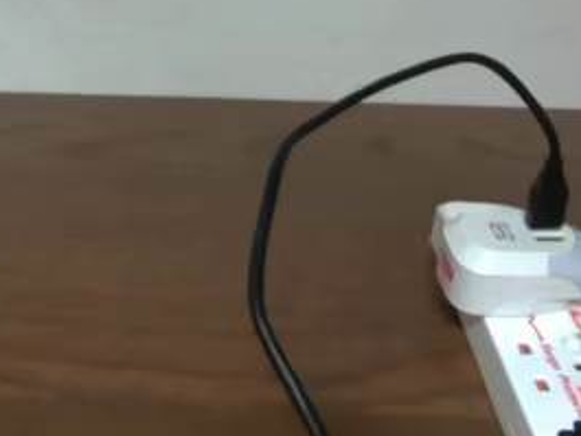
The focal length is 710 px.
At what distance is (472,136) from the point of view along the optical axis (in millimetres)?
563

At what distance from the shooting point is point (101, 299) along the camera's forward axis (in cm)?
38.0

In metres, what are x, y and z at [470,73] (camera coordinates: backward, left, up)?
(-0.612, -0.149, 0.122)

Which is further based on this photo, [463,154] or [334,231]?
[463,154]

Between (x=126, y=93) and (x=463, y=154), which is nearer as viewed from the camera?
(x=463, y=154)

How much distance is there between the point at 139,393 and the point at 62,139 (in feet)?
0.90

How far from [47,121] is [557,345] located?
1.351 feet

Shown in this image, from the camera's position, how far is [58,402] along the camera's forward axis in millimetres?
317

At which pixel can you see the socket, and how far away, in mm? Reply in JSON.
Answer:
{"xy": [551, 373], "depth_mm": 319}

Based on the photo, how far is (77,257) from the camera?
41.0 centimetres

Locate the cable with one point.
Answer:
[277, 356]

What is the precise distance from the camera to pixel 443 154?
0.54 metres

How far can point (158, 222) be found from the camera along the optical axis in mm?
445

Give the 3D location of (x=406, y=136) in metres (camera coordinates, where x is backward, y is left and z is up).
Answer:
(-0.559, -0.088, 0.063)

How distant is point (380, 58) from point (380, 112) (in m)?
0.05

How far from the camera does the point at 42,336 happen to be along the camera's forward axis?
0.35 meters

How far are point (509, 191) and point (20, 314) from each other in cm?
32.4

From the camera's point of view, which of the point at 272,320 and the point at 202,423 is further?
the point at 272,320

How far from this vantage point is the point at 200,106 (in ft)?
1.95
